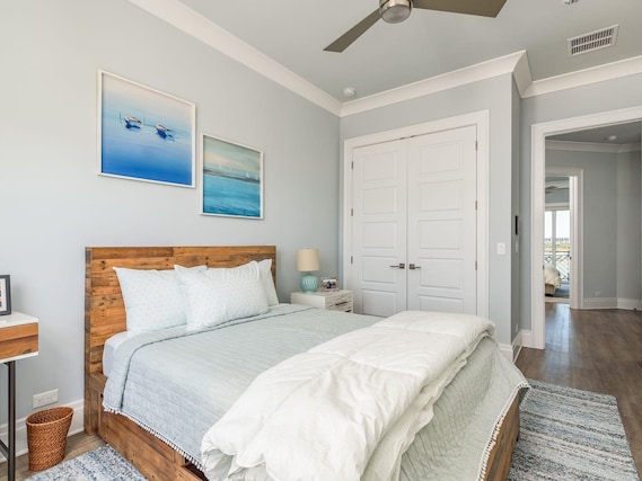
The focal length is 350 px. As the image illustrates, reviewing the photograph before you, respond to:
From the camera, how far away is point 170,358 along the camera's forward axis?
1624 mm

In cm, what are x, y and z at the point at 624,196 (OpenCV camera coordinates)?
(519, -75, 585)

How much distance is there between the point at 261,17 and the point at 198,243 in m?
1.83

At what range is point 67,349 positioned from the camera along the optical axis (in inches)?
83.7

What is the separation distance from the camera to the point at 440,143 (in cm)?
370

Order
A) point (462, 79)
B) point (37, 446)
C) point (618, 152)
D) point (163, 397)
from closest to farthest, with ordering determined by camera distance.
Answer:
point (163, 397) < point (37, 446) < point (462, 79) < point (618, 152)

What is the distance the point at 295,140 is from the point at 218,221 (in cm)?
135

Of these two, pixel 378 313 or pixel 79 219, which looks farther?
pixel 378 313

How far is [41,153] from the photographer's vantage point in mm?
2011

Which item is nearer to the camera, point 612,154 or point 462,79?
point 462,79

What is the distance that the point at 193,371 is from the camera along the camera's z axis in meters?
1.48

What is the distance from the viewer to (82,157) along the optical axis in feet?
7.10

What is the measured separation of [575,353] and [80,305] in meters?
4.49

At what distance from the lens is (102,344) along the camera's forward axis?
216 centimetres

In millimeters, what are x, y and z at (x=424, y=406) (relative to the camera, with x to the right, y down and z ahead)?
(346, 551, 1155)

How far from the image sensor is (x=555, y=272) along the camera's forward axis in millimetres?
7108

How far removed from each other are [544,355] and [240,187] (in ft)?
11.4

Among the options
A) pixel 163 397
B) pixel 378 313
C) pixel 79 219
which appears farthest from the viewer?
pixel 378 313

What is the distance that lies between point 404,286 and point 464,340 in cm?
233

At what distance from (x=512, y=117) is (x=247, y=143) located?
254 centimetres

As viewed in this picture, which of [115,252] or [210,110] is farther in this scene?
[210,110]

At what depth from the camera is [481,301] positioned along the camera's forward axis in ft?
11.2

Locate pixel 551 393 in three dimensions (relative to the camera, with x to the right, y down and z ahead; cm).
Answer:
(177, 118, 264)
